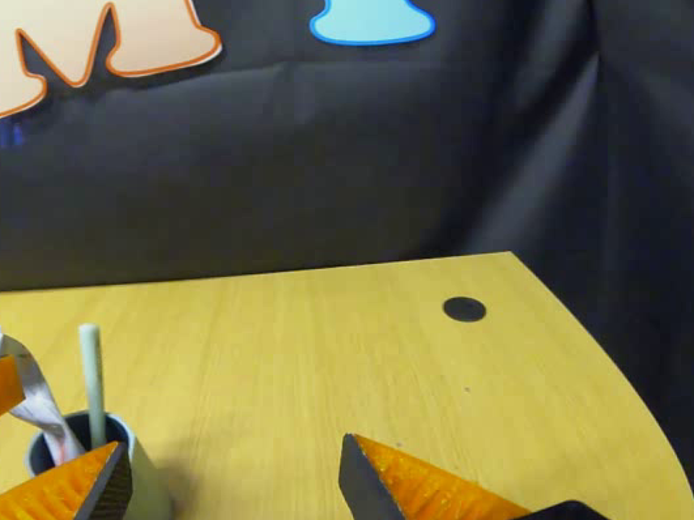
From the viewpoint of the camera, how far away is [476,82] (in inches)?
21.29

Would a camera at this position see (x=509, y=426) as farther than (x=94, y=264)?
No

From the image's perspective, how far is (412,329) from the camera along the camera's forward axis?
46.9cm

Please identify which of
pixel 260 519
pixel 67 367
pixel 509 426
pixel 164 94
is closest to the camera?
pixel 260 519

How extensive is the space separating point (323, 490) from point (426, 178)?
480 millimetres

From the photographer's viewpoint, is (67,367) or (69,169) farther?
(69,169)

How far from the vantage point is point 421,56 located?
20.03 inches

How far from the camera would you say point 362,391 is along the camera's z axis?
0.375 metres

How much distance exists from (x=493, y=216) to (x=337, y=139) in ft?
0.948

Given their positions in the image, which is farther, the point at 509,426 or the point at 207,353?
the point at 207,353

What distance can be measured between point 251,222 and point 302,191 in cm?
8.9

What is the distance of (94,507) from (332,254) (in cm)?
56.0

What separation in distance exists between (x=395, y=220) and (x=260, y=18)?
372 mm

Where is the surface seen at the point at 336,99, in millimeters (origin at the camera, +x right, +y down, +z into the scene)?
(-3, -238, 519)

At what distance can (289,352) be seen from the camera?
1.409 feet

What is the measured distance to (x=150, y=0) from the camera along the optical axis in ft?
1.332

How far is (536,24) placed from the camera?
518mm

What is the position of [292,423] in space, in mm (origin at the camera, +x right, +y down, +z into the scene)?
(-41, 160, 335)

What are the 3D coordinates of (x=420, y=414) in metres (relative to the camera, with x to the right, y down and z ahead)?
(0.072, 0.152, 0.347)

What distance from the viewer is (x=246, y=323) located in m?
0.483

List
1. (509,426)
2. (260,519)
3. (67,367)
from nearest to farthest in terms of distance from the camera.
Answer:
(260,519) → (509,426) → (67,367)

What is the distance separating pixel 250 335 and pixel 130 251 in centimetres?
26.6

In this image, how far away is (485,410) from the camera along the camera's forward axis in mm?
348
